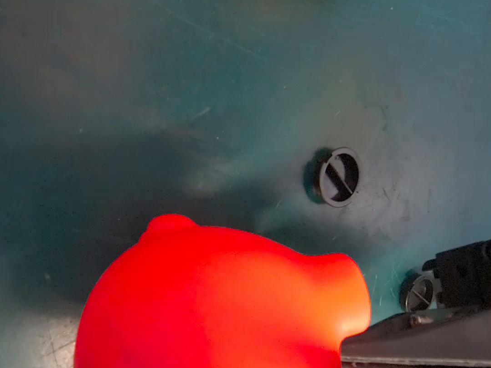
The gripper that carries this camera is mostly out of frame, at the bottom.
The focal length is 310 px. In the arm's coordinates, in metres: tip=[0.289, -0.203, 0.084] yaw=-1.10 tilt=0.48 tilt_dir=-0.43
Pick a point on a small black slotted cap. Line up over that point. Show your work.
Small black slotted cap: pixel (337, 176)
Spot straight below the gripper: (207, 363)
Offset right in the picture: about 0.116 m
Offset up in the picture: about 0.041 m
Picture right, in the arm's axes = (cos(yaw), sin(yaw)) = (cos(-1.10), sin(-1.10)) = (0.454, -0.891)
Picture up, in the arm's axes = (-sin(yaw), cos(yaw)) = (0.891, 0.454)
Move = offset right * picture right + offset up * picture up = 0.116 * (0.454, -0.891) + 0.041 * (0.891, 0.454) = (0.089, -0.085) m
Target = tip + move = (0.289, -0.203) + (0.089, -0.085) = (0.378, -0.288) m
Distance to move = sqrt(0.089^2 + (-0.085)^2) = 0.123 m
Lined up already (within 0.02 m)? 0.123 >= 0.02, so no
